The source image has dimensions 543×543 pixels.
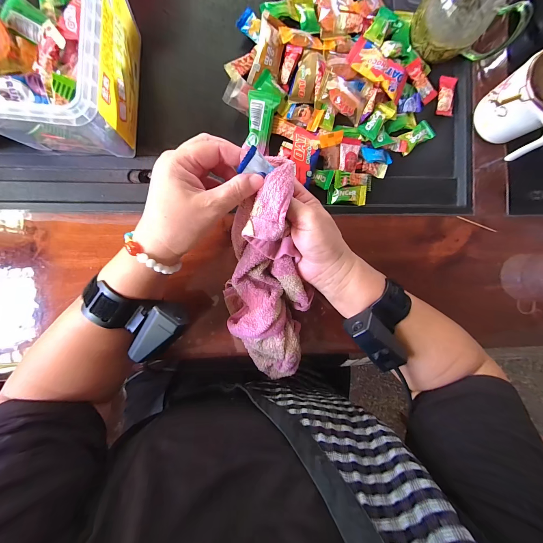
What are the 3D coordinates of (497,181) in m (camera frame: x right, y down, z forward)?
(0.322, -0.129, 0.348)

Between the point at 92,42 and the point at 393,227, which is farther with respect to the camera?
the point at 393,227

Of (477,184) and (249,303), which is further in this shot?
(477,184)

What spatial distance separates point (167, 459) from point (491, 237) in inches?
18.34

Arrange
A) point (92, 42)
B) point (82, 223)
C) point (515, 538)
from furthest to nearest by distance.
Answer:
1. point (82, 223)
2. point (92, 42)
3. point (515, 538)

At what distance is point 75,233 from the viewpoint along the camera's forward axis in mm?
296

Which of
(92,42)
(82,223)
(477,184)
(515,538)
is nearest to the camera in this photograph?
(515,538)

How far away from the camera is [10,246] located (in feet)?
0.967

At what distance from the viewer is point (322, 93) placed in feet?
1.025

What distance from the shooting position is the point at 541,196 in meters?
0.357

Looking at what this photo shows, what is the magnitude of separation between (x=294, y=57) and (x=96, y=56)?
23.0cm

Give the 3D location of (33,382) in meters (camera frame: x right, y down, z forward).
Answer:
(-0.216, 0.101, 0.222)

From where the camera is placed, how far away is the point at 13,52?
0.264m

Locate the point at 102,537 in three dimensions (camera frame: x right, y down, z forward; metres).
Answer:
(-0.107, 0.168, 0.154)

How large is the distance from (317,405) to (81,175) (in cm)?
41.0

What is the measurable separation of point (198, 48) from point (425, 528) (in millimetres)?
536

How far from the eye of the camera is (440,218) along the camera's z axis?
13.13 inches

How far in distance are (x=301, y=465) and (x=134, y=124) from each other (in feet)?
1.355

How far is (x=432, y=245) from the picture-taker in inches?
13.14

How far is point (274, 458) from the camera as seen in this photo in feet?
0.706

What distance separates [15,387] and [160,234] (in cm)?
20.0

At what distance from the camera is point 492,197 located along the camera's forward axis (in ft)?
1.140

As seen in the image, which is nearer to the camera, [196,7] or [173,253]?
[173,253]
